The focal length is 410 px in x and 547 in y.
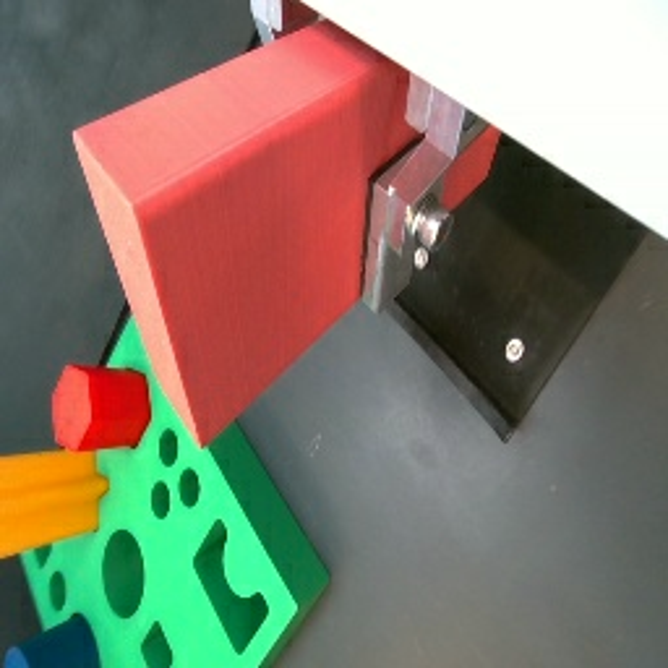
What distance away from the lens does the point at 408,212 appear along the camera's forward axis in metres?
0.115

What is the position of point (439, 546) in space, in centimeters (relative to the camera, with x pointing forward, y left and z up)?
(27.1, -7.6, -10.5)

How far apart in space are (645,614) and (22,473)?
414 mm

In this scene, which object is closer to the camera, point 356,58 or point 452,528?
point 356,58

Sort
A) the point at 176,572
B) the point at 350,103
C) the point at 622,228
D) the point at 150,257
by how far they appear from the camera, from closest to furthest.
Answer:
the point at 150,257, the point at 350,103, the point at 622,228, the point at 176,572

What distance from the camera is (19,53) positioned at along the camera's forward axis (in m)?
0.338

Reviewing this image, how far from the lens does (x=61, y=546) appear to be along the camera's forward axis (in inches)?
14.77

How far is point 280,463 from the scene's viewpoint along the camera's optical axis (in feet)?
1.088

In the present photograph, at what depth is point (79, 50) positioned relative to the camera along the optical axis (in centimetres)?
34.6

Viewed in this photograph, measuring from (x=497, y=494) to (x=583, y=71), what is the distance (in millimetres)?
234

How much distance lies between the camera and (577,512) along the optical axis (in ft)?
0.778

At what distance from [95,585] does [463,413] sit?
0.325m

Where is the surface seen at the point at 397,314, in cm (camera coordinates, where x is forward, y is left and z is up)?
(23.6, -4.1, 1.0)

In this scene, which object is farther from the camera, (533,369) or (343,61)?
(533,369)

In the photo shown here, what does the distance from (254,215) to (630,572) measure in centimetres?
25.6

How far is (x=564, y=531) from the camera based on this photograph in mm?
239

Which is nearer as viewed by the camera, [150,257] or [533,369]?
[150,257]

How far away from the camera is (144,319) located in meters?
0.103

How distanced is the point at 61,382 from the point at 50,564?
16.4 cm

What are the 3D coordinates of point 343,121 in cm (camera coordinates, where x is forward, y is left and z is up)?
(10.2, -0.4, 4.1)

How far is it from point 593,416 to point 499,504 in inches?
2.67

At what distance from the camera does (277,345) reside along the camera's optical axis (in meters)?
0.122

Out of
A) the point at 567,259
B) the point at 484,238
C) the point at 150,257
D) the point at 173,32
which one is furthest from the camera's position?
the point at 173,32
